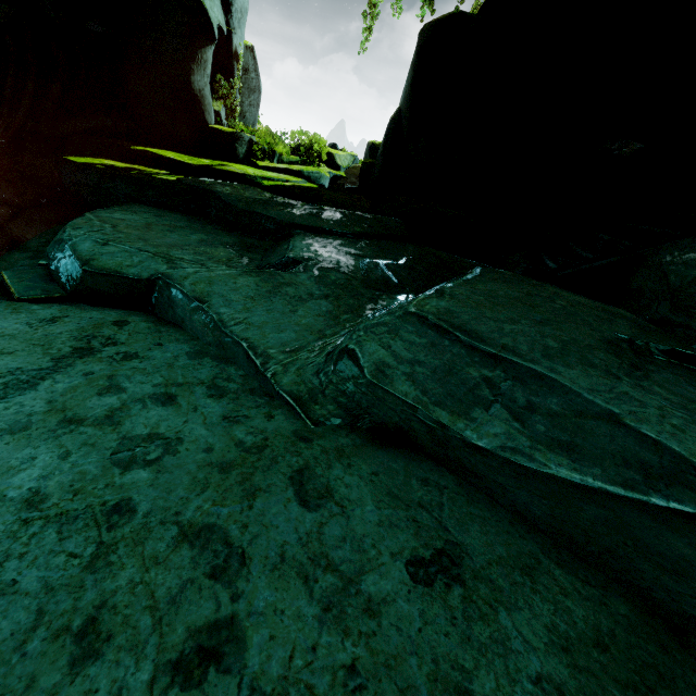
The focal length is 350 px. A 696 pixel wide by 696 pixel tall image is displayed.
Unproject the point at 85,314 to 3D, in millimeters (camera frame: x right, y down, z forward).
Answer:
(-2072, -262, 2746)

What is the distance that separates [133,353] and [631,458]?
2658mm

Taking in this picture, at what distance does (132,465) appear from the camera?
143 centimetres

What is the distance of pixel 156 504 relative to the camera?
1296 millimetres

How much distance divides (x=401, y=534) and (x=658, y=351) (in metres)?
2.19

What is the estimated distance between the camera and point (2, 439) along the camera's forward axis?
148 cm

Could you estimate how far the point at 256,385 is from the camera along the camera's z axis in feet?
6.81

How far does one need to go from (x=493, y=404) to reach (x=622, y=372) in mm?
804

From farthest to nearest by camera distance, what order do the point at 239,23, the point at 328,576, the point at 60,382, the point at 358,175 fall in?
the point at 358,175 > the point at 239,23 > the point at 60,382 > the point at 328,576

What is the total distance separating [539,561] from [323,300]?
89.8 inches

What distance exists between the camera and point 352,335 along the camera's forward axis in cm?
222

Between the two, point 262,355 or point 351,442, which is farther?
point 262,355

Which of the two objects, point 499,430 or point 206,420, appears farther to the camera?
point 206,420

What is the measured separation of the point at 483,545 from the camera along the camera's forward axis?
1.37 meters

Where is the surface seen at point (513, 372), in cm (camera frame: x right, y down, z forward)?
(85, 13, 179)

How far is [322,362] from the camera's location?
86.5 inches

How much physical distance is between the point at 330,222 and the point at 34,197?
8359 millimetres

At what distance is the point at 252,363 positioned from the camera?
218 cm

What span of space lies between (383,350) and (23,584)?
1.71 meters

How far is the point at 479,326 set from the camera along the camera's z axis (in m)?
2.21

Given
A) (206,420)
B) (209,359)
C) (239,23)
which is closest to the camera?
(206,420)

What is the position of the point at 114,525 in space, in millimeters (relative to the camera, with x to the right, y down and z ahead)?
(-806, 614, 1202)

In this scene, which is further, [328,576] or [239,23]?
[239,23]
